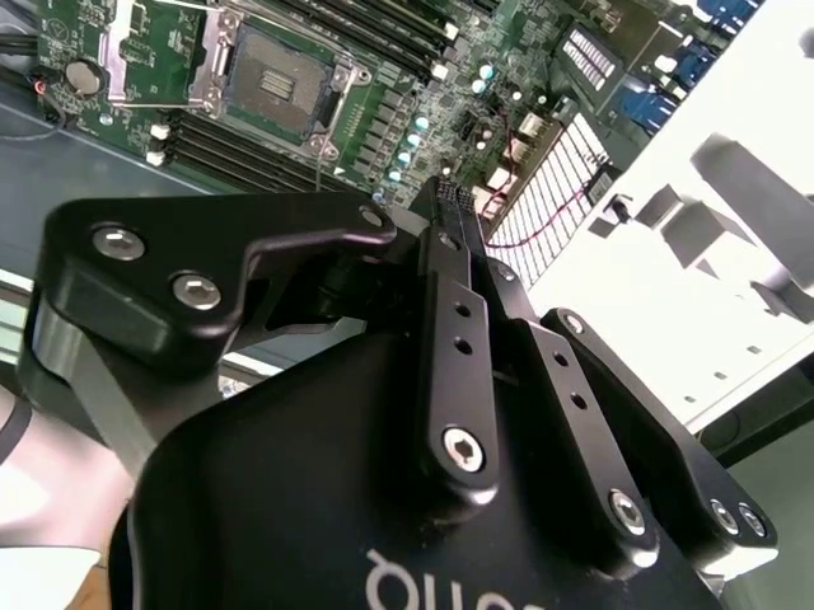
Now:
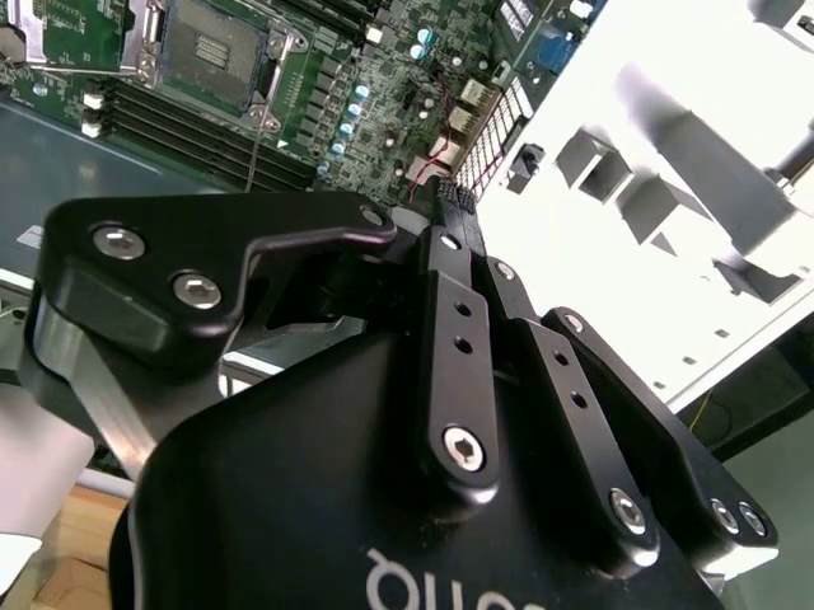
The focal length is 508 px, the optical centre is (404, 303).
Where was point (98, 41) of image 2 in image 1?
[166, 74]
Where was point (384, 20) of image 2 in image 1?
[449, 57]
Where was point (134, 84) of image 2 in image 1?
[198, 115]
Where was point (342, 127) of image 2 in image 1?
[400, 156]
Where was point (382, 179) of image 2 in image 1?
hidden
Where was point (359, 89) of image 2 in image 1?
[419, 121]
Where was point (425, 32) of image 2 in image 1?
[487, 68]
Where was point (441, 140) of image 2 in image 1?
[503, 172]
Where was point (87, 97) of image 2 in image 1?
[154, 127]
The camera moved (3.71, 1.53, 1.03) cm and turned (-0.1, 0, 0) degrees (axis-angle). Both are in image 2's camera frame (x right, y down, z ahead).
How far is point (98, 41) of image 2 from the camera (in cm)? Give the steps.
In image 1: (166, 74)
Lens distortion: small
Corrected for the turn = (166, 74) rotated by (0.1, 0, 0) degrees = (166, 73)
Shift in x = 166 − 98 = 68 px
Pixels from centre = 166 − 404 = -238 px
Depth = (focal length × move right − pixels from centre × move ahead) ÷ shift = (508 × 3.71 − (-238) × 1.03) ÷ 68 = (1884.68 − (-245.14)) ÷ 68 = 2129.82 ÷ 68 = 31.3 cm
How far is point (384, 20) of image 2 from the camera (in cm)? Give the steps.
In image 1: (449, 57)
Lens distortion: small
Corrected for the turn = (449, 57) rotated by (0.1, 0, 0) degrees = (449, 56)
Shift in x = 449 − 384 = 65 px
Pixels from centre = 449 − 404 = 45 px
Depth = (focal length × move right − pixels from centre × move ahead) ÷ shift = (508 × 3.71 − 45 × 1.03) ÷ 65 = (1884.68 − 46.35) ÷ 65 = 1838.33 ÷ 65 = 28.3 cm
